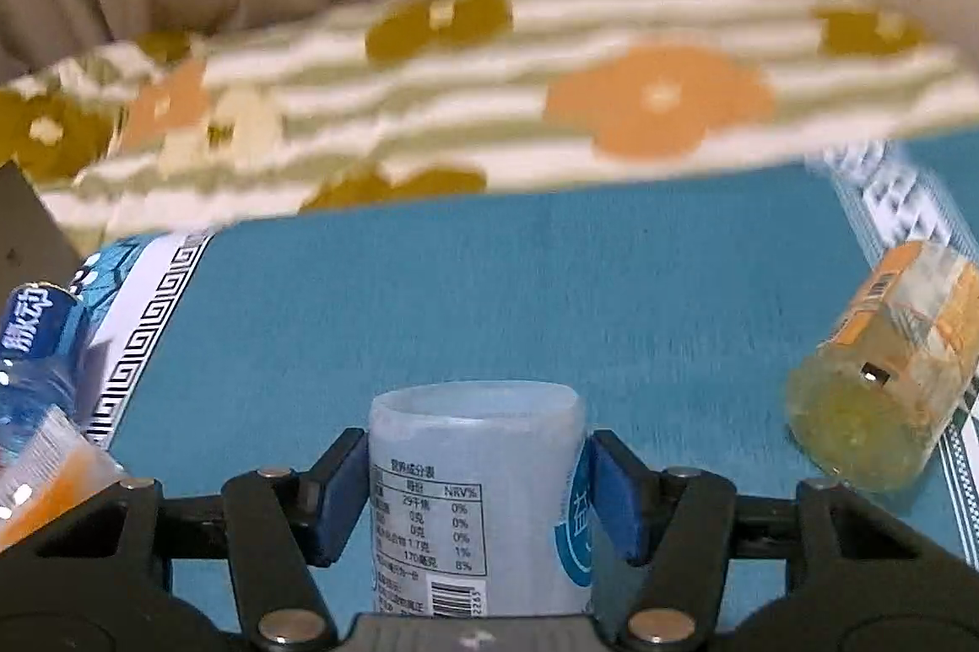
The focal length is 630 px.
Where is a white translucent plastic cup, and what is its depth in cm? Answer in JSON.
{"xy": [476, 474], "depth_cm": 10.9}
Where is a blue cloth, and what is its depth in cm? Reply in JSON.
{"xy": [678, 303], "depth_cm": 27.5}
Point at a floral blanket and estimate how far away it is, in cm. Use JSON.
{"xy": [711, 59], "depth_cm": 76.0}
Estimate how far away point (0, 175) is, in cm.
68.0
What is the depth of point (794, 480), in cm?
20.4
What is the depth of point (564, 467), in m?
0.115
